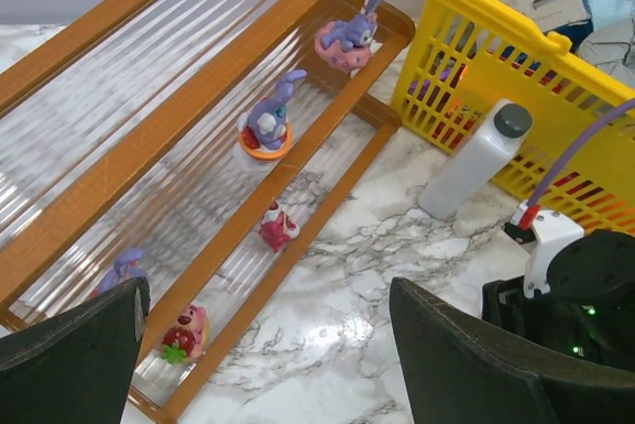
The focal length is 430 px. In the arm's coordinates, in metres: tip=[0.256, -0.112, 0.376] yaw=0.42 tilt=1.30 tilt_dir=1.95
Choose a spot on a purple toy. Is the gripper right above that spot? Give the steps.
Purple toy: at (130, 268)
Going straight down, the gripper lands at: (234, 384)
Error right in the picture ≈ -0.079 m
Error up in the picture ≈ 0.053 m
Picture right, in the arm's axes = (cos(yaw), sin(yaw)) = (cos(0.42), sin(0.42)) = (0.913, 0.408)
Picture up, in the arm's axes = (-sin(yaw), cos(yaw)) = (-0.408, 0.913)
Move = error right * picture right + error up * picture up = -0.079 * (0.913, 0.408) + 0.053 * (-0.408, 0.913) = (-0.094, 0.016) m
Goal = tip + move = (0.256, -0.112) + (-0.094, 0.016) = (0.162, -0.096) m
Length of the move = sqrt((-0.094)^2 + 0.016^2) = 0.095 m
Lined up (within 0.02 m)? 0.095 >= 0.02, so no
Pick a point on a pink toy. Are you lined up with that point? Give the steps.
Pink toy: at (278, 229)
Going straight down, the gripper lands at: (234, 384)
Error right in the picture ≈ 0.040 m
Error up in the picture ≈ 0.160 m
Picture right, in the arm's axes = (cos(yaw), sin(yaw)) = (cos(0.42), sin(0.42)) = (0.913, 0.408)
Picture up, in the arm's axes = (-sin(yaw), cos(yaw)) = (-0.408, 0.913)
Move = error right * picture right + error up * picture up = 0.040 * (0.913, 0.408) + 0.160 * (-0.408, 0.913) = (-0.029, 0.162) m
Goal = tip + move = (0.256, -0.112) + (-0.029, 0.162) = (0.227, 0.050) m
Length of the move = sqrt((-0.029)^2 + 0.162^2) = 0.165 m
Lined up (within 0.02 m)? 0.165 >= 0.02, so no
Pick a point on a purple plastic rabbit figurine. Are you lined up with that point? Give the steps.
Purple plastic rabbit figurine: at (266, 121)
Going straight down, the gripper lands at: (234, 384)
Error right in the picture ≈ 0.009 m
Error up in the picture ≈ 0.175 m
Picture right, in the arm's axes = (cos(yaw), sin(yaw)) = (cos(0.42), sin(0.42)) = (0.913, 0.408)
Picture up, in the arm's axes = (-sin(yaw), cos(yaw)) = (-0.408, 0.913)
Move = error right * picture right + error up * picture up = 0.009 * (0.913, 0.408) + 0.175 * (-0.408, 0.913) = (-0.063, 0.163) m
Goal = tip + move = (0.256, -0.112) + (-0.063, 0.163) = (0.193, 0.051) m
Length of the move = sqrt((-0.063)^2 + 0.163^2) = 0.175 m
Lined up (within 0.02 m)? 0.175 >= 0.02, so no
